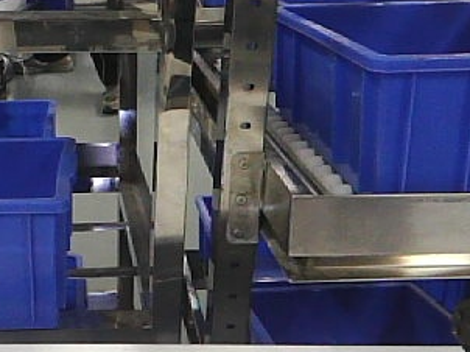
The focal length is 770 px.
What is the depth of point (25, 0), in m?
1.19
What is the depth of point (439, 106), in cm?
80.5
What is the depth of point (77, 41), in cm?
82.3
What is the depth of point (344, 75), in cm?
89.8
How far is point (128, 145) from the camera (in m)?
1.73
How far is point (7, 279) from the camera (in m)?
0.94
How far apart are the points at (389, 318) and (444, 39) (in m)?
0.55
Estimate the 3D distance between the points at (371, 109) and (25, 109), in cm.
95.8
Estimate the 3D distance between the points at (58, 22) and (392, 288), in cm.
96.6
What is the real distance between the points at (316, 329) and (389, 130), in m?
0.74
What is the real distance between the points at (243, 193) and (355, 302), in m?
0.64
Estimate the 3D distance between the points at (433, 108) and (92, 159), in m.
0.98
